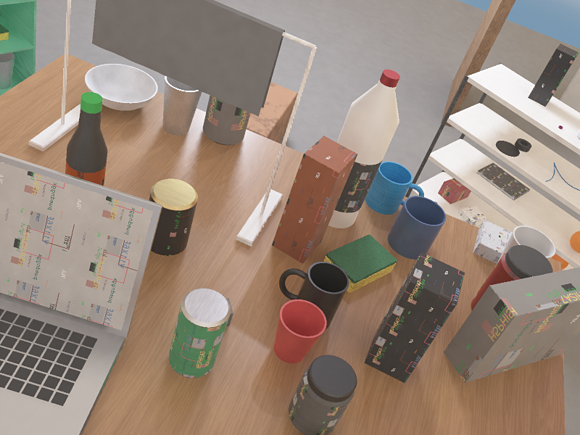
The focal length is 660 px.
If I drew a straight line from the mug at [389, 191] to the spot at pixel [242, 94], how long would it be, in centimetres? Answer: 37.9 centimetres
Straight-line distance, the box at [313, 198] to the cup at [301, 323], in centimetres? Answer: 20.5 centimetres
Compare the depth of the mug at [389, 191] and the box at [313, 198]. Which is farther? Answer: the mug
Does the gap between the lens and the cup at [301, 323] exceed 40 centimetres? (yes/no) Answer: yes
